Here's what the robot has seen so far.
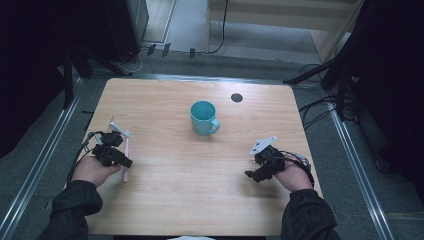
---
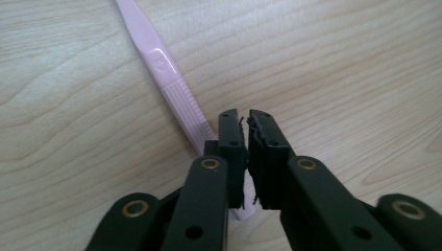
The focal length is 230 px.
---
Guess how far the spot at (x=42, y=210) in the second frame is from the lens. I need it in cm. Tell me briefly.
It's 10.2cm away.
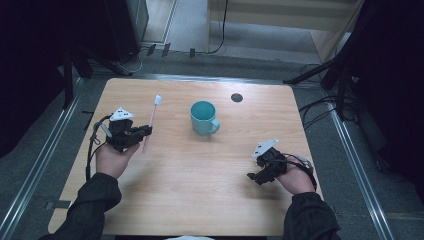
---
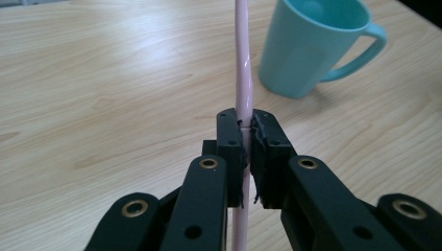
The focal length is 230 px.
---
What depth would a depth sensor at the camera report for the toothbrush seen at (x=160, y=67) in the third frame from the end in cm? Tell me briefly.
It's about 10.5cm away.
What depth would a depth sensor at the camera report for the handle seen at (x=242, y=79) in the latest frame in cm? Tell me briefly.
That's 10.1cm.
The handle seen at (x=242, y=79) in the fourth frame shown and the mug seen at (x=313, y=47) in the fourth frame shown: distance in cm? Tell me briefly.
Around 14.1cm, point to point.
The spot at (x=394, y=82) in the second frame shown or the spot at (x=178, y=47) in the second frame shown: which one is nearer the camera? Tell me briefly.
Looks like the spot at (x=178, y=47) in the second frame shown.
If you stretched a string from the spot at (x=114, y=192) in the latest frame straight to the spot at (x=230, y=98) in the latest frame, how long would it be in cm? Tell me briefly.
roughly 15.0cm
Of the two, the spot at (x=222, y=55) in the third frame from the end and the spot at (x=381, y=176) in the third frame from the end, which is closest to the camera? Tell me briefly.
The spot at (x=222, y=55) in the third frame from the end is the nearer one.
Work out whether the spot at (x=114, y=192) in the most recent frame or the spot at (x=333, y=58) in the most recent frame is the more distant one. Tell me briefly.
The spot at (x=333, y=58) in the most recent frame, I'd say.
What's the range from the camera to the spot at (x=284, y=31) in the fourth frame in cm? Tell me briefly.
Around 21.3cm.
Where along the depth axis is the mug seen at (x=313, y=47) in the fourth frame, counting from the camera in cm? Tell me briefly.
About 20.8cm from the camera.
